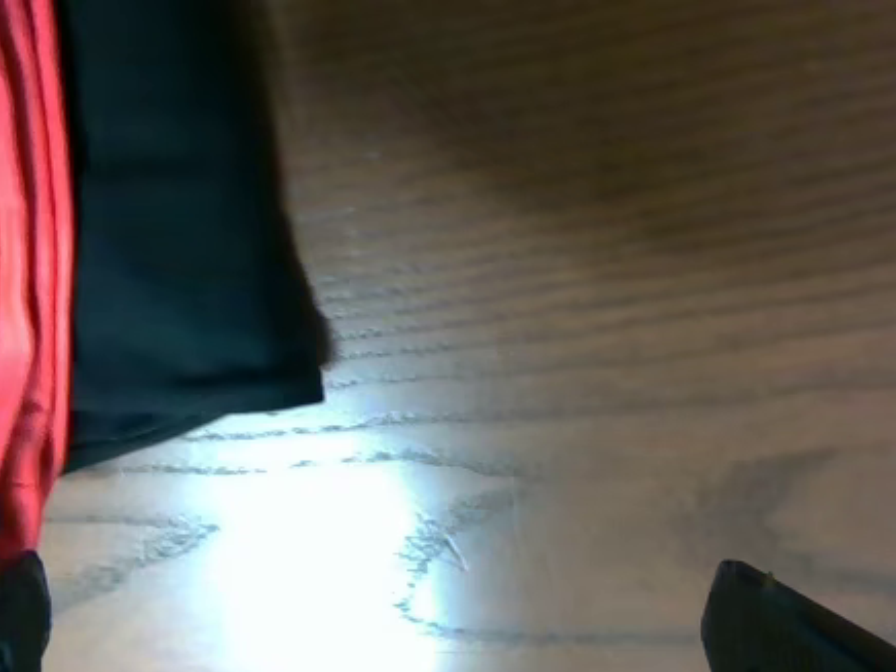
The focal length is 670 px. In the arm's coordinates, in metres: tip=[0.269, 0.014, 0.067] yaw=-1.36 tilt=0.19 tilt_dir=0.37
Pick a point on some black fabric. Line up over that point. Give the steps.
Black fabric: at (198, 329)
Where the gripper would land: (387, 427)
Error right in the image ≈ -0.048 m
Error up in the image ≈ 0.027 m
Image right, in the arm's axes = (cos(yaw), sin(yaw)) = (cos(-1.36), sin(-1.36)) = (0.209, -0.978)
Image up, in the arm's axes = (-sin(yaw), cos(yaw)) = (0.978, 0.209)
Move = error right × image right + error up × image up = -0.048 × (0.209, -0.978) + 0.027 × (0.978, 0.209) = (0.016, 0.053) m
Target = tip + move = (0.269, 0.014) + (0.016, 0.053) = (0.285, 0.067) m
Length of the move = √(0.016² + 0.053²) = 0.055 m
Lined up already (within 0.02 m)? 0.055 ≥ 0.02, so no
